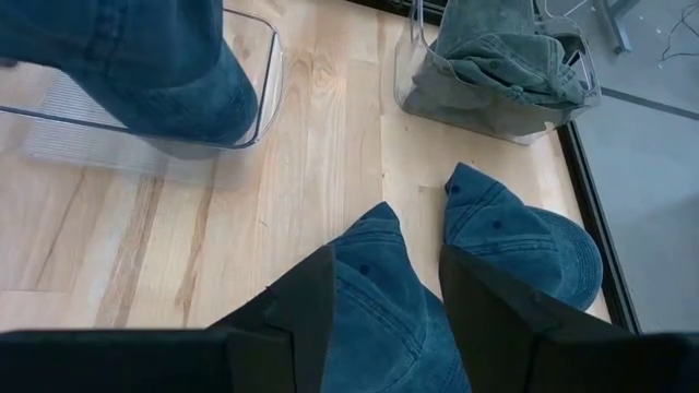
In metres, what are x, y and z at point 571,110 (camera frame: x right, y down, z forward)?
(0.277, -0.110, 0.438)

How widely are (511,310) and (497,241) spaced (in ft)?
1.092

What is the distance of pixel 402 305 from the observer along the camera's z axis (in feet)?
0.996

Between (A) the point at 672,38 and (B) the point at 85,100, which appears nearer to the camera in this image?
(B) the point at 85,100

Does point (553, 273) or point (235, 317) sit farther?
point (553, 273)

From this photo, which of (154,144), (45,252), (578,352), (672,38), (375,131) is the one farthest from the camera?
(672,38)

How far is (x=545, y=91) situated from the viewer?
0.397 m

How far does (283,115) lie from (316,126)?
4.2 centimetres

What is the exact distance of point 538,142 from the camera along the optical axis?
536 mm

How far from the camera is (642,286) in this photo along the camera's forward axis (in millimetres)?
1606

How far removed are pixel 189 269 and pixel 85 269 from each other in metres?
0.085

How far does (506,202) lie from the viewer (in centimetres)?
38.3

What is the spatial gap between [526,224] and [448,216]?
83 millimetres

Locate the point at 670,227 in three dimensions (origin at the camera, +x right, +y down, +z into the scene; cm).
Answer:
(167.1, 15.3, 181.8)

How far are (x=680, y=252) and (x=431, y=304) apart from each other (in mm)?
2134

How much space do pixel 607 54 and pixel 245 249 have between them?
290.5 cm

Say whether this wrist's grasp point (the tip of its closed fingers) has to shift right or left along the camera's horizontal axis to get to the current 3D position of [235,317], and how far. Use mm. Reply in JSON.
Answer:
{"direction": "left", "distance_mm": 32}

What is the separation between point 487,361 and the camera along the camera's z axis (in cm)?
7.4

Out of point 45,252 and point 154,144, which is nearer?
point 45,252

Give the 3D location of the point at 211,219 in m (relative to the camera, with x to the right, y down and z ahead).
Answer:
(-0.140, 0.022, 0.352)

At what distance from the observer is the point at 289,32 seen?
0.487m

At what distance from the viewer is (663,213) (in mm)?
1847

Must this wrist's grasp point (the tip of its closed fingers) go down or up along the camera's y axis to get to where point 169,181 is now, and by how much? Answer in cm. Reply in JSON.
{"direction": "up", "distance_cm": 3.5}

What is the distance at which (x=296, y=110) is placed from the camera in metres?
0.436

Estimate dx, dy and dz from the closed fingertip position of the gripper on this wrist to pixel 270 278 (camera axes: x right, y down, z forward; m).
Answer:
(-0.090, 0.061, 0.235)

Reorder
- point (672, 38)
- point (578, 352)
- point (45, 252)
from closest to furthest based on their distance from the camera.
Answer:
point (578, 352) < point (45, 252) < point (672, 38)

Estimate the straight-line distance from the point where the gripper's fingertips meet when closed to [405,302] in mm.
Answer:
213
